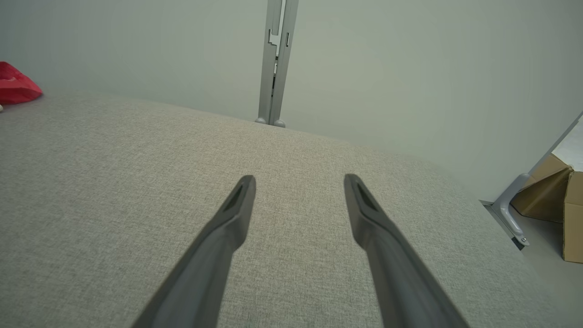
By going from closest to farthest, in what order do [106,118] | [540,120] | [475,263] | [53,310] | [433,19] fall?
1. [53,310]
2. [475,263]
3. [106,118]
4. [433,19]
5. [540,120]

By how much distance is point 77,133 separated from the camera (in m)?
0.266

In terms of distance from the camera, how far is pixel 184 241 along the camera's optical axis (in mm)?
184

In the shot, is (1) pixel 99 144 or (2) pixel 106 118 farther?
(2) pixel 106 118

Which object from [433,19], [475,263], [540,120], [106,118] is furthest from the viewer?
[540,120]

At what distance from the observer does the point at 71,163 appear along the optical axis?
0.224m

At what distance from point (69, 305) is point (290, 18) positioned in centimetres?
59.6

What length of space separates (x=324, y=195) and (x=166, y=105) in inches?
12.09

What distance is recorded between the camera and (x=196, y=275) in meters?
0.062

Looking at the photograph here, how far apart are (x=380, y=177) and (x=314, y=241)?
0.536 ft

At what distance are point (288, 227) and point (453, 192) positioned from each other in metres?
0.280

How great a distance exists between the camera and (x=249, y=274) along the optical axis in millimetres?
174

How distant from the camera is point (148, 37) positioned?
54.7 cm

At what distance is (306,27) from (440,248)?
525mm

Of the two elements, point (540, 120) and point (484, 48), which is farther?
point (540, 120)

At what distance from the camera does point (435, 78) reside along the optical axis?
1.802ft

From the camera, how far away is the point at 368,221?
80 mm

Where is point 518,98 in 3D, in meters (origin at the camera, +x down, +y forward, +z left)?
(-0.162, 0.549, -0.580)

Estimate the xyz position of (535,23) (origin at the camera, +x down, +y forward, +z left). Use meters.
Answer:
(-0.299, 0.452, -0.529)

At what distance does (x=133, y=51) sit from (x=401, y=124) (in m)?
0.743

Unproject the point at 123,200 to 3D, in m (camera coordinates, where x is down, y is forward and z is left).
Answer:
(0.035, 0.202, 0.154)

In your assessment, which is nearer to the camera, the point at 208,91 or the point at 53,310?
the point at 53,310

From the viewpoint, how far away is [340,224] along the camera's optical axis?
0.231 meters
